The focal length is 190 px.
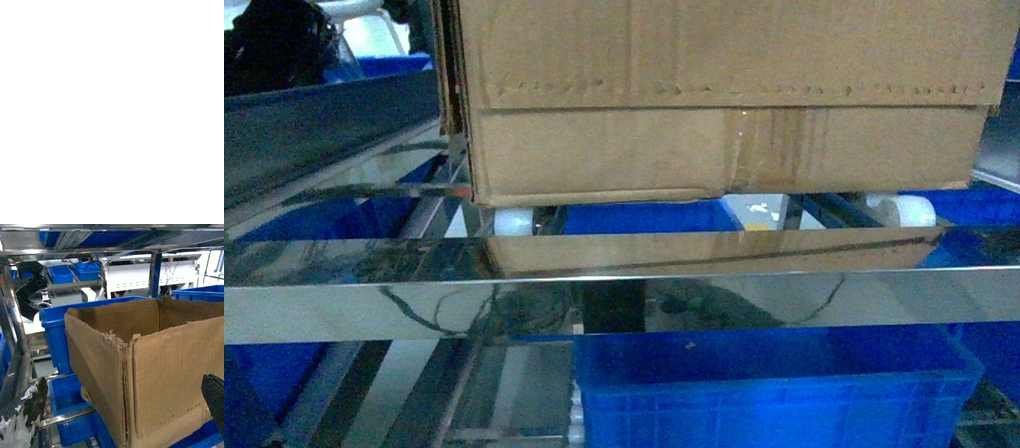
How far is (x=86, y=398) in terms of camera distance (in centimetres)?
45.6

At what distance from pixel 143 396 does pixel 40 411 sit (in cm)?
18.5

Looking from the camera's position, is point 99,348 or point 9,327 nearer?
point 99,348

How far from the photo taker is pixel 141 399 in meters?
0.247

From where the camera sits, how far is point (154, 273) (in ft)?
2.988

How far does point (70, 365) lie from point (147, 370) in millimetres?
364

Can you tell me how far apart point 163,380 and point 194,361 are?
0.202 feet

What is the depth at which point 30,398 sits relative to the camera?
0.079 meters

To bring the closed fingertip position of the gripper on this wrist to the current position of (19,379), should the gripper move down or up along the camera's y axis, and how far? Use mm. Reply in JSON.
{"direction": "down", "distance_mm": 115}

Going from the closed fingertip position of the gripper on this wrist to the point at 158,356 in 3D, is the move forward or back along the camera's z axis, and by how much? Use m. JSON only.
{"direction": "forward", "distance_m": 0.141}

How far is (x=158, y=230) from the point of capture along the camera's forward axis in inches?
17.02

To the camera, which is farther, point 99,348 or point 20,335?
point 20,335

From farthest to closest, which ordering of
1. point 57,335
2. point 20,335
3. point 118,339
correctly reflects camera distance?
point 20,335 > point 57,335 > point 118,339

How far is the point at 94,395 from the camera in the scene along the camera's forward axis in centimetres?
39.1

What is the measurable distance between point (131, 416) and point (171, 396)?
0.070 meters

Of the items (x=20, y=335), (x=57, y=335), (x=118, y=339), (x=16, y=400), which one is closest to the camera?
(x=16, y=400)

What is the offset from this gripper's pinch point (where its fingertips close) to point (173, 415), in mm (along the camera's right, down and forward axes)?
(87, 99, 190)

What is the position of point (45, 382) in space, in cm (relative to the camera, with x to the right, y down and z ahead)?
(-3.5, 2.4, 9.7)

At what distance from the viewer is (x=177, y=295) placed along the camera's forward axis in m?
0.996

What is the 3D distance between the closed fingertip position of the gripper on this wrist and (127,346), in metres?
0.120

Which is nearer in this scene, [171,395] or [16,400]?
[16,400]

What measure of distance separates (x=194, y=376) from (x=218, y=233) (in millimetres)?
427

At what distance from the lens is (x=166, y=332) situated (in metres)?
0.240

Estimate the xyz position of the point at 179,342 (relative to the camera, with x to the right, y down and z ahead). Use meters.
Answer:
(0.091, 0.009, 0.255)

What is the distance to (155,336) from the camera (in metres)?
0.231

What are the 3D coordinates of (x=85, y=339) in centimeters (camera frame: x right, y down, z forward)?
(-4.8, 0.6, 34.2)

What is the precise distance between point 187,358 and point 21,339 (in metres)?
0.732
